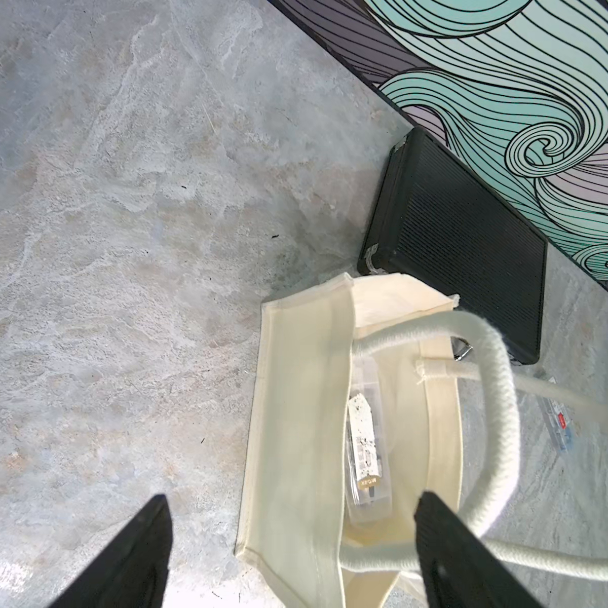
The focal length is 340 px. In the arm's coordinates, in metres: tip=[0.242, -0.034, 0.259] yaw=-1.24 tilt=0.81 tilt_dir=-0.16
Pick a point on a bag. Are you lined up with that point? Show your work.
Bag: pixel (325, 562)
Spot straight below the gripper: (172, 426)
Error right in the picture ≈ 0.080 m
Error up in the picture ≈ -0.072 m
Picture right, in the arm's axes = (cos(yaw), sin(yaw)) = (cos(-1.24), sin(-1.24)) = (0.325, -0.946)
Picture up, in the arm's axes = (-sin(yaw), cos(yaw)) = (0.946, 0.325)
Move = error right · picture right + error up · picture up = 0.080 · (0.325, -0.946) + (-0.072) · (0.946, 0.325) = (-0.042, -0.099) m
Target = tip + move = (0.242, -0.034) + (-0.042, -0.099) = (0.200, -0.133) m
Length of the move = √((-0.042)² + (-0.099)²) = 0.108 m
Lined up (within 0.02 m)? 0.108 ≥ 0.02, so no
